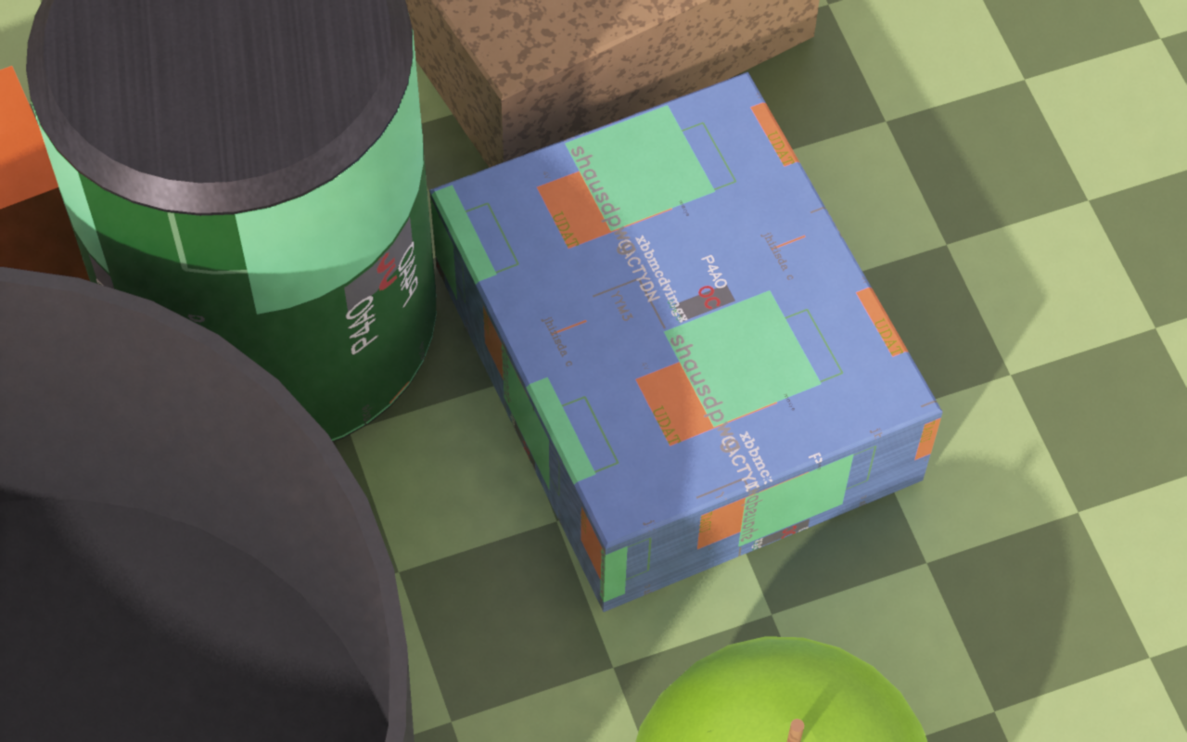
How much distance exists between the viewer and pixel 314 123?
18.74 inches

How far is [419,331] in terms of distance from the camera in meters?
0.559

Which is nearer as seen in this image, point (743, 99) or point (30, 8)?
point (743, 99)

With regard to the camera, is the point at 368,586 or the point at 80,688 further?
the point at 80,688

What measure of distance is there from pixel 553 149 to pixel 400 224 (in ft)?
0.198

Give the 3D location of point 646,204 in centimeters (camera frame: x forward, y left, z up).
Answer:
(55.7, -1.2, 3.6)

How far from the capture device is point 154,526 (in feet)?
1.815

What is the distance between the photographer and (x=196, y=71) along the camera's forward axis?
48.1 centimetres

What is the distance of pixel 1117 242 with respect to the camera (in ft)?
1.949

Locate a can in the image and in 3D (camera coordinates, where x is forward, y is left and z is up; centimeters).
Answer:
[251,179], at (47.0, 6.3, 3.5)

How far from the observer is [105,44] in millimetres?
484

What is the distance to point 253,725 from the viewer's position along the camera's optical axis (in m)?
0.532

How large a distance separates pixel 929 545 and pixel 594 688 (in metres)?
0.081

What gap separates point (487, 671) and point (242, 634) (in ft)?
0.172

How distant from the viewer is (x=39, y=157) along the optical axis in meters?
0.543

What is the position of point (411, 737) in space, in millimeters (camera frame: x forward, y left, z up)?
(467, 33, -67)

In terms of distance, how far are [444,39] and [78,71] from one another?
0.122 m

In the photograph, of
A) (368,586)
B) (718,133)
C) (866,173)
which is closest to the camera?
(368,586)
